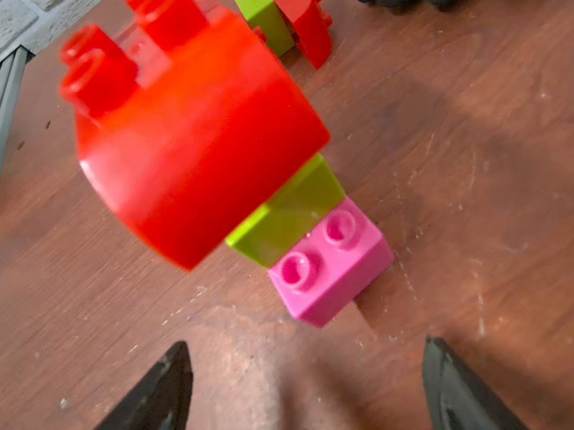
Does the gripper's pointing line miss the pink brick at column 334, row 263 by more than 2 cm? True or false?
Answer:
true
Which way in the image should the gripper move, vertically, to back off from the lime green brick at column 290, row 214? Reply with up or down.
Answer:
down
